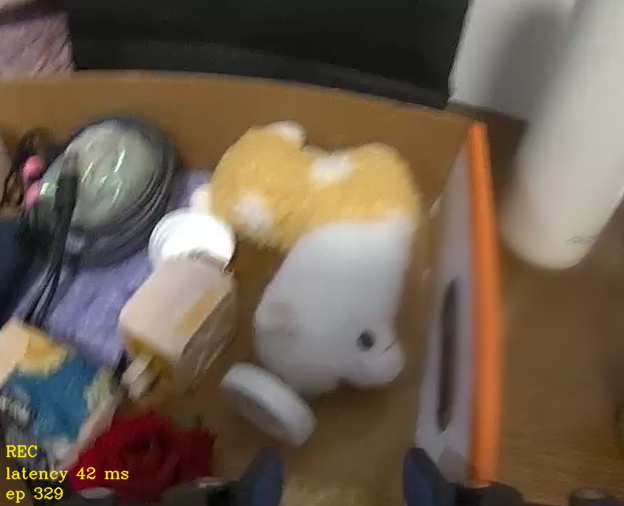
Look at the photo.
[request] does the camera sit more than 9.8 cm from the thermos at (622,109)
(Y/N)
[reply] Y
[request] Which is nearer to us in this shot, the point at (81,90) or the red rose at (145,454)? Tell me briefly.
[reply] The red rose at (145,454) is nearer the lens.
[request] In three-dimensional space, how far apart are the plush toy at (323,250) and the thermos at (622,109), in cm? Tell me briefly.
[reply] I get 14.7 cm.
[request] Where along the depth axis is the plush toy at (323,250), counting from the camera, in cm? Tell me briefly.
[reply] Looks like 21.3 cm.
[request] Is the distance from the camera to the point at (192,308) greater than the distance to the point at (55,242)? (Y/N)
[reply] N
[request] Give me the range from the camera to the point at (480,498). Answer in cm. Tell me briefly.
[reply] 8.8 cm from the camera.
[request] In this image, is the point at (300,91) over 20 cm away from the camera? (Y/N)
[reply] Y
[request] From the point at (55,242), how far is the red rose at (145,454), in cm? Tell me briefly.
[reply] Straight line: 11.9 cm.
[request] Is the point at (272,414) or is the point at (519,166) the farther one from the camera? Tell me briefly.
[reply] My answer is the point at (519,166).
